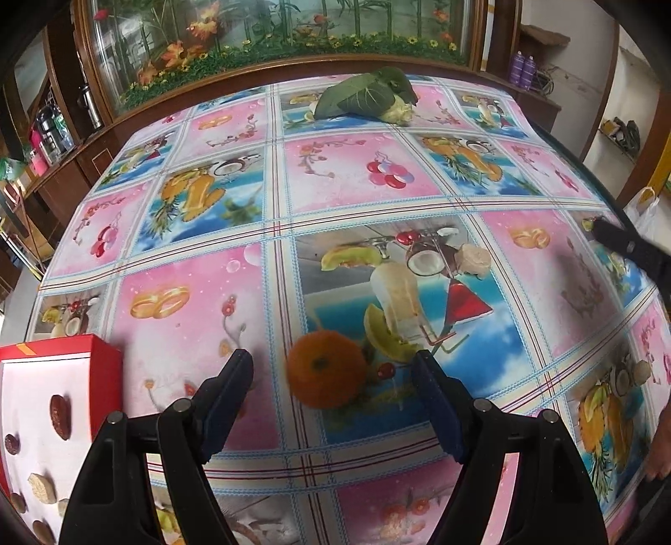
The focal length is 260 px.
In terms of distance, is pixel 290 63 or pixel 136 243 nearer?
pixel 136 243

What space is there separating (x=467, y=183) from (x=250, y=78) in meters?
1.044

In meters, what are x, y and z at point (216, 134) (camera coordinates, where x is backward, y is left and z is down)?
(-0.285, 0.159, -0.204)

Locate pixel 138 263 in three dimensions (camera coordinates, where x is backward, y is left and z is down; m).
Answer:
(-0.168, 0.159, -0.017)

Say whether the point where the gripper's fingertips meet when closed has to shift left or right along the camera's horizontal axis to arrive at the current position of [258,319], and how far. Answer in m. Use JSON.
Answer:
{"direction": "left", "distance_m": 0.041}

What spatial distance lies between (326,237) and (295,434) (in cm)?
12.1

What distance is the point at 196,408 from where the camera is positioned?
0.067 metres

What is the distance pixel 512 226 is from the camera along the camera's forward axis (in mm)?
175

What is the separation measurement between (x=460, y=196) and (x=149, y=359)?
0.862ft

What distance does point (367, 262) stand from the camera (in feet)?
0.519

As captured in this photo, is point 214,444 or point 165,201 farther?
point 165,201

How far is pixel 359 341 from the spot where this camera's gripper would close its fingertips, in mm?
15

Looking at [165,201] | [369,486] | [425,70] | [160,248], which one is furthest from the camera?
[425,70]

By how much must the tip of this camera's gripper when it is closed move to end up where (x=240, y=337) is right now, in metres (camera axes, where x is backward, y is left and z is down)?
(-0.004, 0.051, -0.005)

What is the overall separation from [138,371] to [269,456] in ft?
0.321

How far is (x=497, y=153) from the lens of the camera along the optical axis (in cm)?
24.9

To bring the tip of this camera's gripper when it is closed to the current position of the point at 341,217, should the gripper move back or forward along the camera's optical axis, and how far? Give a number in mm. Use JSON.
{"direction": "forward", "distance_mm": 50}

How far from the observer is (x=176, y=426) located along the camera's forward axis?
0.056 meters

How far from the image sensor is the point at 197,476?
4.1 cm

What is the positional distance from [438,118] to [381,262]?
0.294 m

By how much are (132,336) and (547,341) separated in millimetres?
276

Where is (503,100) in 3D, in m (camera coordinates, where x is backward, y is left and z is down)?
(-0.328, -0.336, -0.362)

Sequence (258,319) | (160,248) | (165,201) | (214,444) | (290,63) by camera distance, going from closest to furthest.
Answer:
(214,444) < (258,319) < (160,248) < (165,201) < (290,63)

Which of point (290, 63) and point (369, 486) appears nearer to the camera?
point (369, 486)

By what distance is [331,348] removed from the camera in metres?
0.101

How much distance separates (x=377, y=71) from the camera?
0.793ft

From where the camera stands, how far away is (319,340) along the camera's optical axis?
103mm
